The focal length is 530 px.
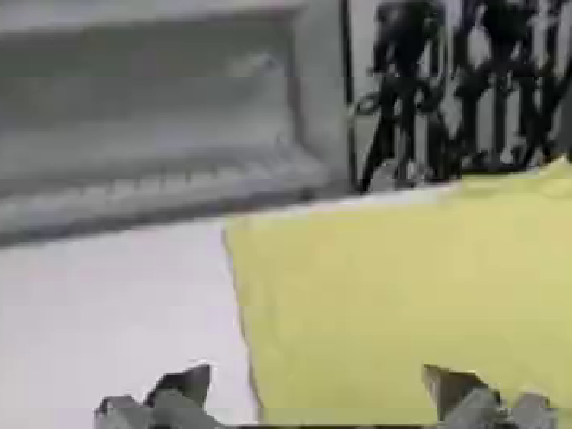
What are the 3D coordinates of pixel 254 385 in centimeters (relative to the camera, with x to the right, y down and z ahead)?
(-1.9, 10.3, 31.1)

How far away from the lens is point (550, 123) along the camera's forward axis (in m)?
1.495

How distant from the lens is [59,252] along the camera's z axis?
1.923ft

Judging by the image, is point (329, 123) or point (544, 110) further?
point (544, 110)

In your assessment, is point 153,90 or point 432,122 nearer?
point 432,122

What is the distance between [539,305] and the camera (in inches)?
14.51

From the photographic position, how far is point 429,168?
121.9cm

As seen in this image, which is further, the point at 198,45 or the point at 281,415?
the point at 198,45

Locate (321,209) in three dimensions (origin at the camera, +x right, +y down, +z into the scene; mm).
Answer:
(42, -5, 632)

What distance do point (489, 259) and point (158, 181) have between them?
851mm

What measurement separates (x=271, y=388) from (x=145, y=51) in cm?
122.0

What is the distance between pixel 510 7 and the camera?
1.278 metres

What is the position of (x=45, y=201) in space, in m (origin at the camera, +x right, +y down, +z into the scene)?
(-0.495, -0.025, 1.081)

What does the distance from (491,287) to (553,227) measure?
0.514ft

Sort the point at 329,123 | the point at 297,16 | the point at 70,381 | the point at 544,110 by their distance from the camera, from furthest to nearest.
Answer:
the point at 544,110 → the point at 297,16 → the point at 329,123 → the point at 70,381

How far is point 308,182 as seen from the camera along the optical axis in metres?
1.102

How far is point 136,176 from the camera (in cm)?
121.4

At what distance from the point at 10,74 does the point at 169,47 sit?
392 millimetres

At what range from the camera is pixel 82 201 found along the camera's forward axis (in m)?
1.064

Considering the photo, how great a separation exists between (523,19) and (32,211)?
119.6 cm

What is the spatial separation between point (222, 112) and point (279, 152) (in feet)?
0.729

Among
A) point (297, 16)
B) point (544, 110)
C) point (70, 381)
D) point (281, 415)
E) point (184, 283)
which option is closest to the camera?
point (281, 415)

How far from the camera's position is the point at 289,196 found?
143.2 centimetres
